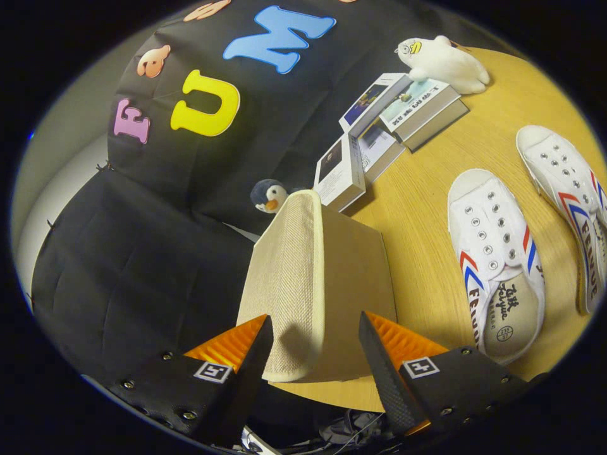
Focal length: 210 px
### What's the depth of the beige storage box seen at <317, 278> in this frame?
18.0cm.

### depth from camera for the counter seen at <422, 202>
29.4cm.

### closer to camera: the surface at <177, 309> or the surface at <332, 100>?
The surface at <332, 100>.

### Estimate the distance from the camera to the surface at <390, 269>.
30.6cm.

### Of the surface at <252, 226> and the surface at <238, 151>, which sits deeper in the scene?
The surface at <252, 226>.

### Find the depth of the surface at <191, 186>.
99.9cm.

